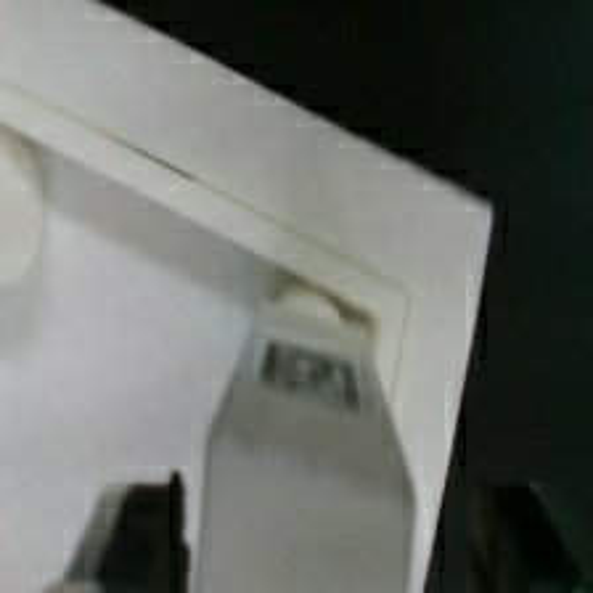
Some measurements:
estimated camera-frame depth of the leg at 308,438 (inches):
2.9
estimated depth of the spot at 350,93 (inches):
5.9
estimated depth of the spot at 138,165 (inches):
4.9
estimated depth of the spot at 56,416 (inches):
6.1
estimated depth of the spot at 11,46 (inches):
4.9
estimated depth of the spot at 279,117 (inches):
4.9
